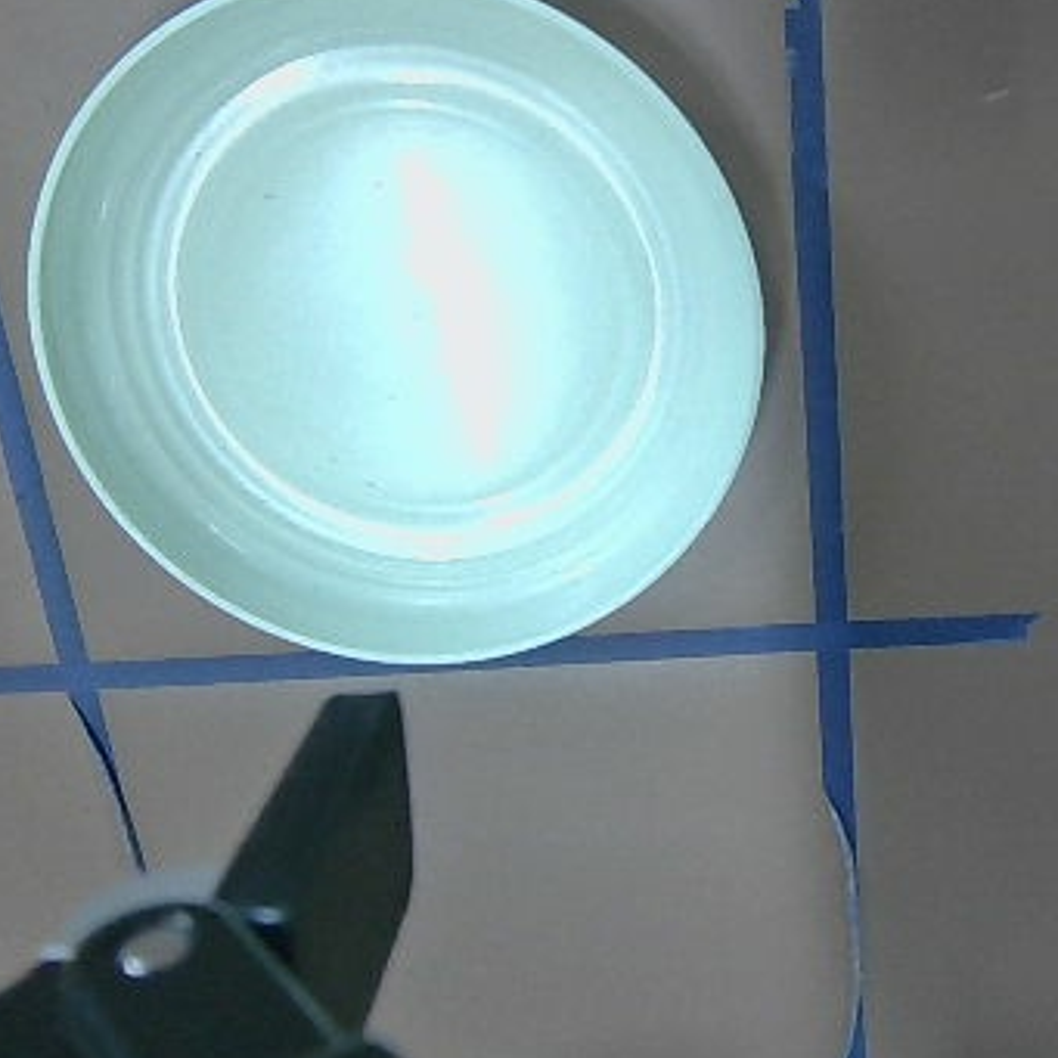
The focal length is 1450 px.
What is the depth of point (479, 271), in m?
0.402
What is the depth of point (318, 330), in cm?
40.8
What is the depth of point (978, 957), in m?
0.489
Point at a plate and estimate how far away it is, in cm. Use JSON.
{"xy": [395, 321], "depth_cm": 40.7}
